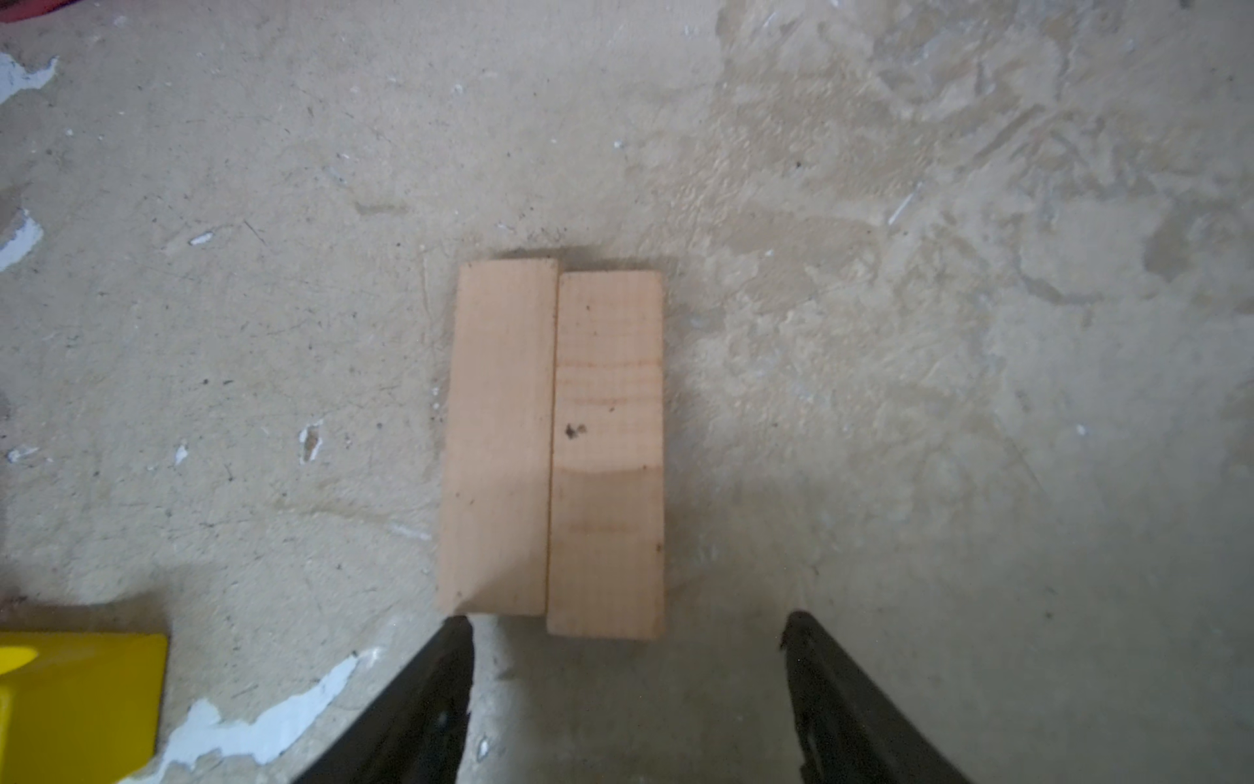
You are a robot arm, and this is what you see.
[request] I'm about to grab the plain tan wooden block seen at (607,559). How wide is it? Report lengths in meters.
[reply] Approx. 0.024m
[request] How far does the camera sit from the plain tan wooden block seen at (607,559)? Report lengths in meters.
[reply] Approx. 0.094m
